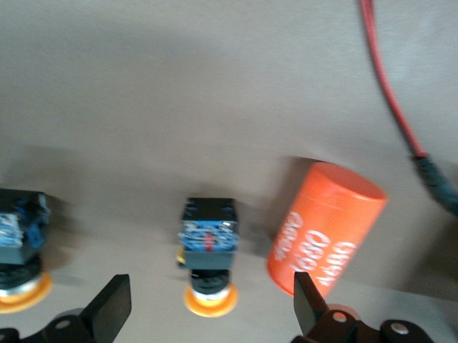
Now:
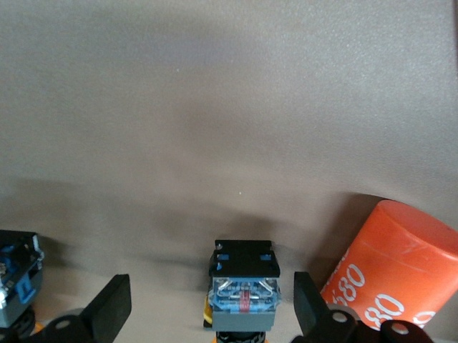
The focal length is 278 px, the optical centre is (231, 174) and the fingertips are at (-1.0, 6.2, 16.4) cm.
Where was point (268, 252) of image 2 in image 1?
[229, 206]
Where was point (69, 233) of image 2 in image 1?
[69, 193]
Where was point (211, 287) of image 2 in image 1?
[182, 230]
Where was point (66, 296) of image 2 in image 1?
[68, 248]
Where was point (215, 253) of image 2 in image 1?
[186, 206]
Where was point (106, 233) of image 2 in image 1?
[101, 193]
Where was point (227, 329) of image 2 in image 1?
[197, 266]
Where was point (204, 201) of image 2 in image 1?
[177, 165]
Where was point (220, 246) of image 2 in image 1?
[191, 202]
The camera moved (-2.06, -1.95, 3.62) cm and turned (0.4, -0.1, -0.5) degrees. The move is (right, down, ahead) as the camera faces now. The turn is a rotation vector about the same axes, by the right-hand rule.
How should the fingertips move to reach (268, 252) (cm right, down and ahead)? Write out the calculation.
Same point in image 1: (229, 206)
Lens distortion: small
Without the rotation = (229, 206) rotated by (-0.4, 0.1, 0.5) degrees = (229, 208)
Disparity in y = 208 - 252 = -44 px
Pixels from centre = 208 - 174 = 34 px
Depth = (focal length × move down - pixels from centre × move ahead) / disparity = (278 × (-1.95) - 34 × 3.62) / (-44) = (-542.1 - 123.08) / (-44) = -665.18 / (-44) = 15.1 cm
Right of the camera = (x - centre x) × depth / focal length = (268 - 231) × 15.1 / 278 = 2.0 cm
Down from the camera = (y - centre y) × depth / focal length = (252 - 174) × 15.1 / 278 = 4.2 cm
From the fingertips = (right, down, depth) - fingertips = (2.0, 4.2, 15.1) - (-1.0, 6.2, 16.4) = (3.0, -2.0, -1.3) cm
Would closing now pinch that exact spot? no
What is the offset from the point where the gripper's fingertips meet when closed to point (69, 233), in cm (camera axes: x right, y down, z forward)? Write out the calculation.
Same point in image 1: (69, 193)
Lens distortion: small
Without the rotation = (69, 193) rotated by (-0.4, 0.1, 0.5) degrees = (69, 194)
Disparity in y = 194 - 233 = -39 px
Pixels from centre = 194 - 174 = 20 px
Depth = (focal length × move down - pixels from centre × move ahead) / disparity = (278 × (-1.95) - 20 × 3.62) / (-39) = (-542.1 - 72.4) / (-39) = -614.5 / (-39) = 15.8 cm
Right of the camera ≈ -9.4 cm
Down from the camera ≈ 3.4 cm
From the fingertips = (right, down, depth) - fingertips = (-9.4, 3.4, 15.8) - (-1.0, 6.2, 16.4) = (-8.4, -2.8, -0.6) cm
Would closing now pinch that exact spot? no
